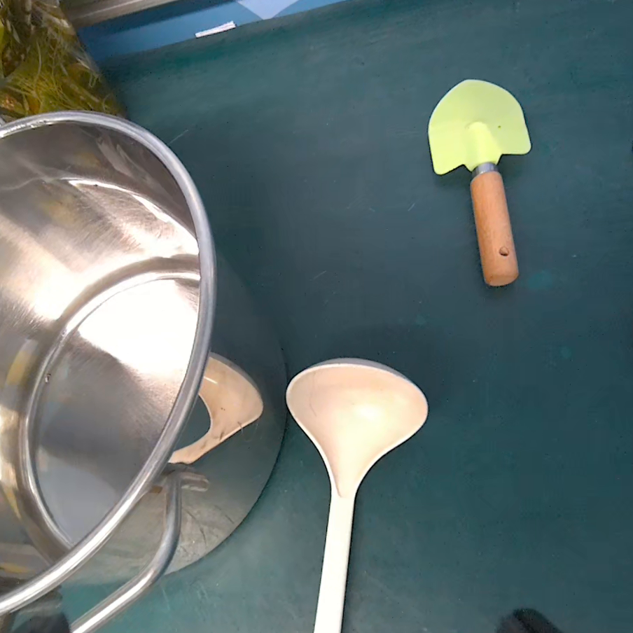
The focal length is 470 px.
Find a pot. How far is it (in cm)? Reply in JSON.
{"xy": [37, 382], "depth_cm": 43.5}
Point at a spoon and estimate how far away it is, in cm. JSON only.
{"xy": [359, 409], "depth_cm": 31.8}
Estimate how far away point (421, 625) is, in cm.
30.1
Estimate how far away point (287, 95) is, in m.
0.475
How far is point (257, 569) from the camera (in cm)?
34.0
